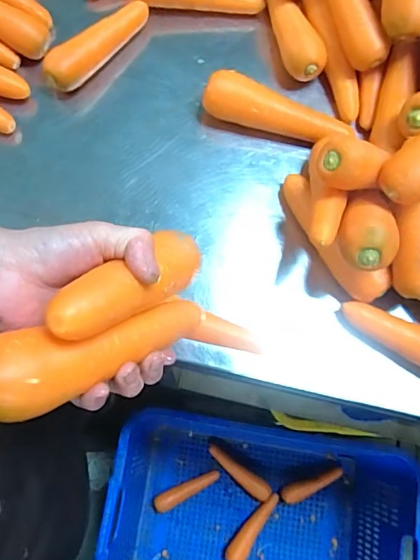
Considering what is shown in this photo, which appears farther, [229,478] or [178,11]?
[229,478]

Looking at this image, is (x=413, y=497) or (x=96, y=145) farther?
(x=413, y=497)

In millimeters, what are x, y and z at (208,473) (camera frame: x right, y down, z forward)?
(-10, 475, 1146)

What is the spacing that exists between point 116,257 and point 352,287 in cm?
28.7

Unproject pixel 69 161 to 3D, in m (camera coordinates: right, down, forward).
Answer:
(-0.172, -0.142, 0.552)

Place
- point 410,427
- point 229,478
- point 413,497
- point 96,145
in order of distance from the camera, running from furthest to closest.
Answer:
point 229,478 → point 413,497 → point 410,427 → point 96,145

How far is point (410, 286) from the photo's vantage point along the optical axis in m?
0.451

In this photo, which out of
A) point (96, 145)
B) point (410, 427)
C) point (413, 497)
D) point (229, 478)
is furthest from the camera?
point (229, 478)

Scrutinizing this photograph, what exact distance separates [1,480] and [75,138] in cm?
38.5

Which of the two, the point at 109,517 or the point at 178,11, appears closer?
the point at 178,11

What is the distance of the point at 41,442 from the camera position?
44.5cm

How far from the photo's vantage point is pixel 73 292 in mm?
245

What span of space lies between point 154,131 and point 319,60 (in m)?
0.207

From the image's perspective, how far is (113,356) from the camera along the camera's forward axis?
11.13 inches

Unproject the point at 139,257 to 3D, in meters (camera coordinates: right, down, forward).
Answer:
(-0.044, -0.013, 0.277)

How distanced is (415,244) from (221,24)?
39.5 cm

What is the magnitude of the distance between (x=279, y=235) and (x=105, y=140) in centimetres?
23.7

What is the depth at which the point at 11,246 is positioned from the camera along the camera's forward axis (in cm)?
26.9

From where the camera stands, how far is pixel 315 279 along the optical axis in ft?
1.697

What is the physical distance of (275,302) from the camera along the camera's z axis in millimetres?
509

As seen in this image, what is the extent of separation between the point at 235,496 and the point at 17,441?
2.794 ft

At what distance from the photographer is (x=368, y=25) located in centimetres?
51.4

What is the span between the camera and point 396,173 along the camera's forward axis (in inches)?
16.38
